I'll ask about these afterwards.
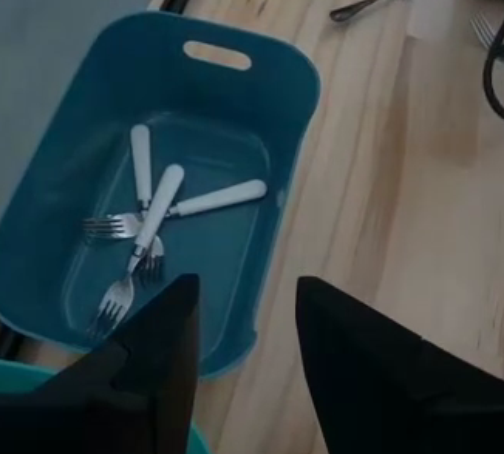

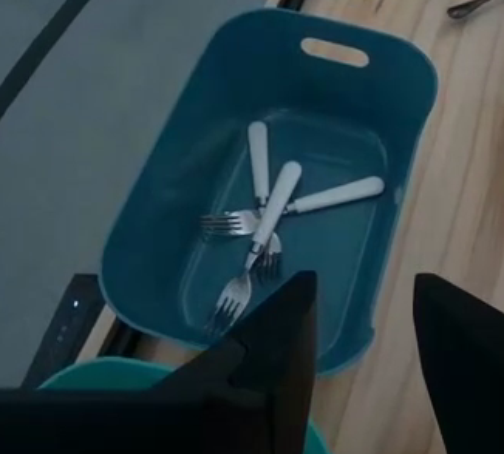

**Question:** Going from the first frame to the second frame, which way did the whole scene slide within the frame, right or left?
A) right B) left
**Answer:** A)

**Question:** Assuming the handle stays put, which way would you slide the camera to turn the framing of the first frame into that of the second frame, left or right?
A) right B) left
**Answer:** B)

